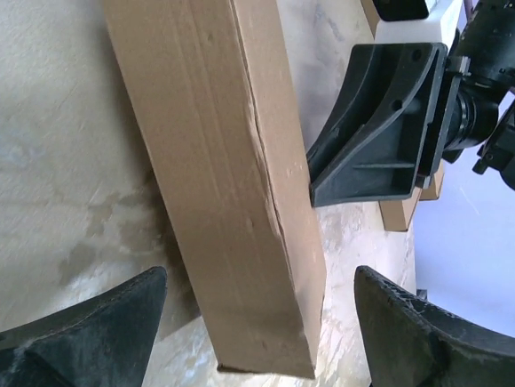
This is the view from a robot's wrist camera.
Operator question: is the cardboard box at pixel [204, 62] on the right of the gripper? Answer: no
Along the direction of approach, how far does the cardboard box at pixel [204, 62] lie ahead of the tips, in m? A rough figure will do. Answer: 0.04
